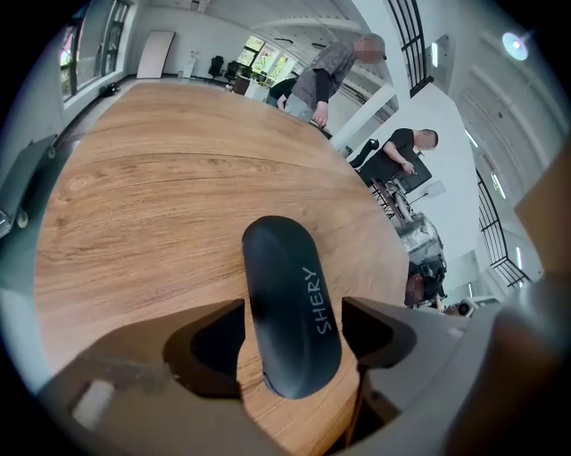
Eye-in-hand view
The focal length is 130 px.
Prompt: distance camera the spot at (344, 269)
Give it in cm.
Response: 21.9 cm.

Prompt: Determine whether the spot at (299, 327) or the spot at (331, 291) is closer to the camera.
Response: The spot at (299, 327).

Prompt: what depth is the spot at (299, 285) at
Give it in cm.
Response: 9.4 cm.

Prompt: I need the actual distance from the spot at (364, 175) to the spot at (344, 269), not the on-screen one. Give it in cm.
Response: 151.0 cm.

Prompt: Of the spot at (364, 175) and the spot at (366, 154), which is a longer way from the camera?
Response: The spot at (366, 154).

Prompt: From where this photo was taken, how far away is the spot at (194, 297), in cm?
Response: 9.5 cm.

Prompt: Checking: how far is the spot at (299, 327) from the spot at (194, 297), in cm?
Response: 9.1 cm.

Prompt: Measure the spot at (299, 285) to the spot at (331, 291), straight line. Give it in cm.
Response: 11.1 cm.

